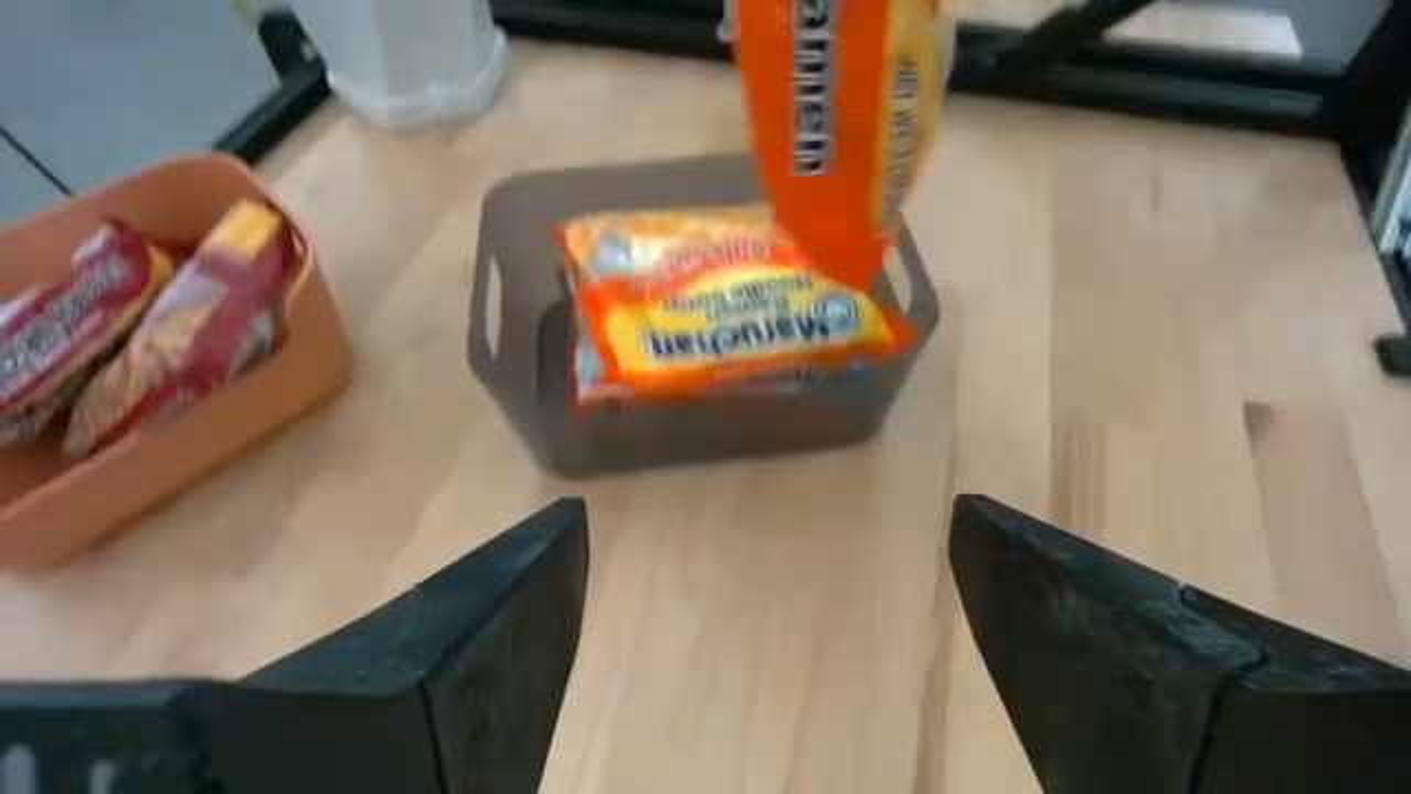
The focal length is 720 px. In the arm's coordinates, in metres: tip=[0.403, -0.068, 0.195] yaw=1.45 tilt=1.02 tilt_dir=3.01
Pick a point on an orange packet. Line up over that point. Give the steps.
Orange packet: pixel (739, 329)
Spot straight below the gripper: (734, 786)
Gap right in the picture ≈ 0.002 m
Gap up in the picture ≈ 0.155 m
Picture right, in the arm's axes = (cos(yaw), sin(yaw)) = (cos(1.45), sin(1.45)) = (0.121, 0.993)
Picture up, in the arm's axes = (-sin(yaw), cos(yaw)) = (-0.993, 0.121)
Move = gap right × picture right + gap up × picture up = 0.002 × (0.121, 0.993) + 0.155 × (-0.993, 0.121) = (-0.154, 0.021) m
New position = tip + move = (0.403, -0.068) + (-0.154, 0.021) = (0.249, -0.047) m
Length of the move = √((-0.154)² + 0.021²) = 0.155 m
Lined up already (within 0.02 m)? 0.155 ≥ 0.02, so no
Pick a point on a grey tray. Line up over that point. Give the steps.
Grey tray: pixel (519, 365)
Spot straight below the gripper: (734, 786)
Gap right in the picture ≈ -0.099 m
Gap up in the picture ≈ 0.169 m
Picture right, in the arm's axes = (cos(yaw), sin(yaw)) = (cos(1.45), sin(1.45)) = (0.121, 0.993)
Picture up, in the arm's axes = (-sin(yaw), cos(yaw)) = (-0.993, 0.121)
Move = gap right × picture right + gap up × picture up = -0.099 × (0.121, 0.993) + 0.169 × (-0.993, 0.121) = (-0.180, -0.078) m
New position = tip + move = (0.403, -0.068) + (-0.180, -0.078) = (0.223, -0.146) m
Length of the move = √((-0.180)² + (-0.078)²) = 0.196 m
Lined up already (within 0.02 m)? 0.196 ≥ 0.02, so no
